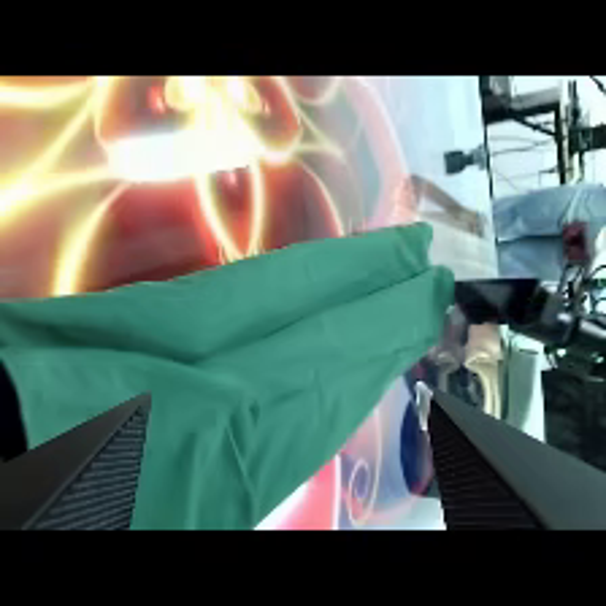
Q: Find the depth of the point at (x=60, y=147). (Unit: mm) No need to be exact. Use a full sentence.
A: The distance between the lens and the point at (x=60, y=147) is 302 millimetres.
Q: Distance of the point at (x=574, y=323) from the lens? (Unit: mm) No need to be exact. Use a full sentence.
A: The camera sees the point at (x=574, y=323) at a depth of 716 millimetres.
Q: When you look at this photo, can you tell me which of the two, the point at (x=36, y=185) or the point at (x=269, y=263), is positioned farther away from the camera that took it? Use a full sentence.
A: Of the point at (x=36, y=185) and the point at (x=269, y=263), the one with the larger depth is the point at (x=269, y=263).
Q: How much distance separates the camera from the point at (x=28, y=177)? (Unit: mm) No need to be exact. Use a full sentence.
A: The distance between the lens and the point at (x=28, y=177) is 286 millimetres.
